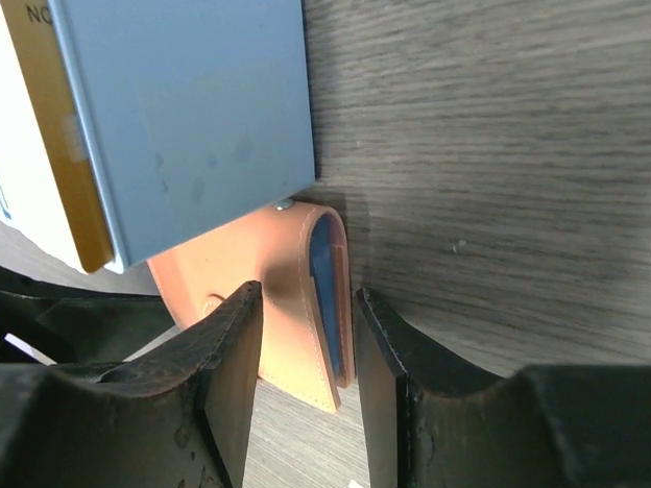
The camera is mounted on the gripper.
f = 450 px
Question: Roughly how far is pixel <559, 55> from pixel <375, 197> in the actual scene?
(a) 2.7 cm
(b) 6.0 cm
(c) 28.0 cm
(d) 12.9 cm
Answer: (b) 6.0 cm

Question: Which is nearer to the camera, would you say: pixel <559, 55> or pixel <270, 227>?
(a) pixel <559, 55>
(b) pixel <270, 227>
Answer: (a) pixel <559, 55>

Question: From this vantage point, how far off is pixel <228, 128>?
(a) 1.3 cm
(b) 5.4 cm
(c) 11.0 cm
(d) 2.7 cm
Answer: (c) 11.0 cm

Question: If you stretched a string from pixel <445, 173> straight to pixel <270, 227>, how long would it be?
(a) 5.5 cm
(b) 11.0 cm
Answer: (a) 5.5 cm

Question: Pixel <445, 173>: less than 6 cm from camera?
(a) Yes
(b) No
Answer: (b) No

